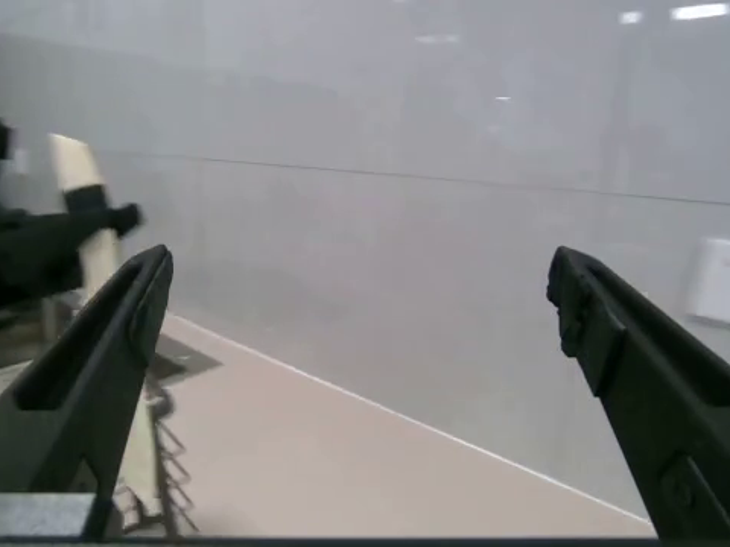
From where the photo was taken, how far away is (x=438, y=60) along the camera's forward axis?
0.68m

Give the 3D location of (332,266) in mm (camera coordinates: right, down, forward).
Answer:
(-58, -11, 864)

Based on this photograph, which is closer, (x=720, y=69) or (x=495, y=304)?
(x=720, y=69)

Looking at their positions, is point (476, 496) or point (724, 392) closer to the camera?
point (724, 392)

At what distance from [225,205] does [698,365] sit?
993 millimetres

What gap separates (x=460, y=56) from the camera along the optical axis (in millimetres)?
661

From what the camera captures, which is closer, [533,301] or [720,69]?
[720,69]

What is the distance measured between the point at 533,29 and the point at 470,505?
0.57 metres

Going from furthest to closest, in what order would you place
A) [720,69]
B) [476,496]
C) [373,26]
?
[373,26] → [476,496] → [720,69]

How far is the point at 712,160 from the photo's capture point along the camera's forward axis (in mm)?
531

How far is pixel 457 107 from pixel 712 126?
0.930ft

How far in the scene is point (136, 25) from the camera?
3.505 feet

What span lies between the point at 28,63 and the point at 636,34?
1.64 metres

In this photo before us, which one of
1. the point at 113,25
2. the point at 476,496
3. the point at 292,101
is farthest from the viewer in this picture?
the point at 113,25

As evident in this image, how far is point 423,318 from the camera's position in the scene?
0.77 meters

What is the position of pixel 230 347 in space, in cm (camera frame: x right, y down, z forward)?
(-27.2, 14.9, 98.7)

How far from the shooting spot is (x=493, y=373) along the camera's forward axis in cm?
72.3

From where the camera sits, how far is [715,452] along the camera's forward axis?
7.0 cm

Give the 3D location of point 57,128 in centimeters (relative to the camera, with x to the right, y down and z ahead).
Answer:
(-91.1, -43.1, 140.3)

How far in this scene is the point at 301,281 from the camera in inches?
36.05

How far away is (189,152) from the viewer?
1044 mm

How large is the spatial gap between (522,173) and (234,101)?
0.56m

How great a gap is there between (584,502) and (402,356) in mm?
316
